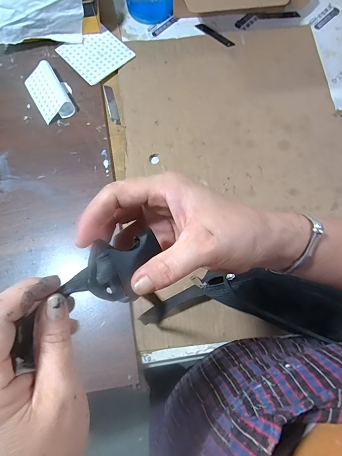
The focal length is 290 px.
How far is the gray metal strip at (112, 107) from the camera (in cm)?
61.7
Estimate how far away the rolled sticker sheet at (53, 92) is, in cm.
58.7
